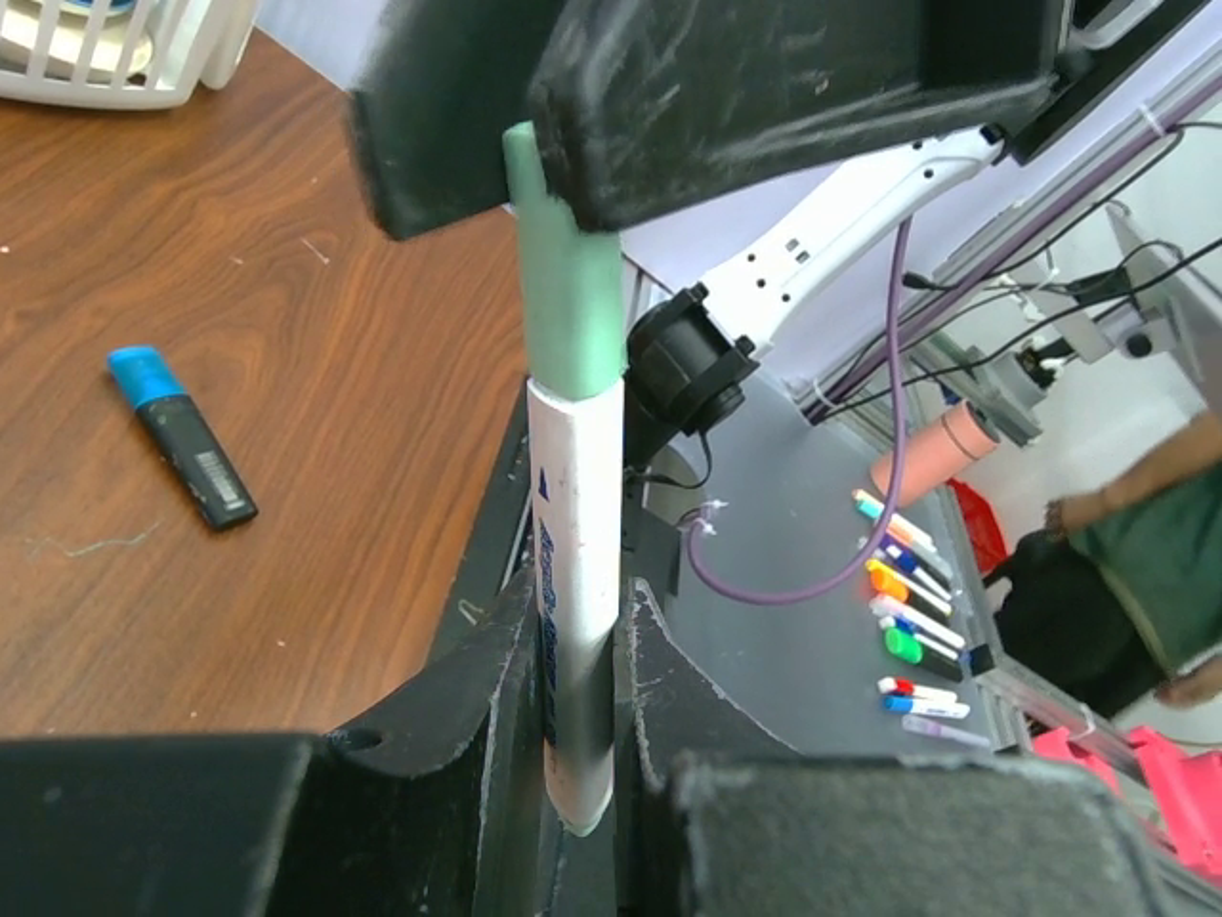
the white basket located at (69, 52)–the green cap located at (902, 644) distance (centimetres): 74.2
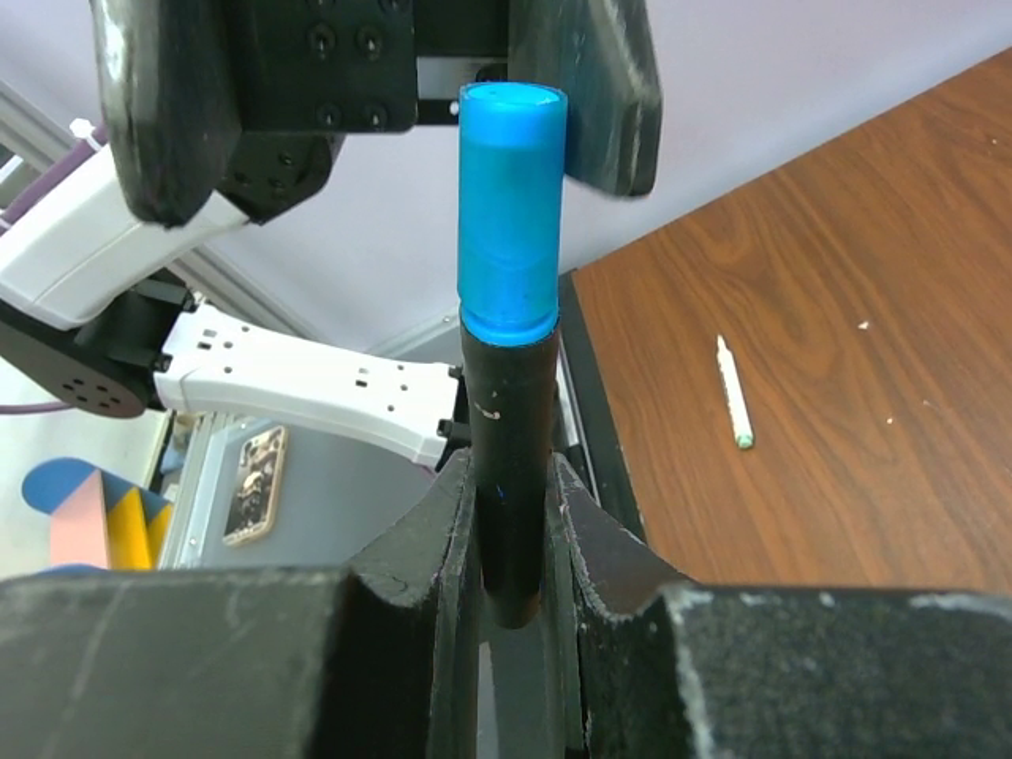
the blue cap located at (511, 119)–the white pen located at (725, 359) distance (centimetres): 48.5
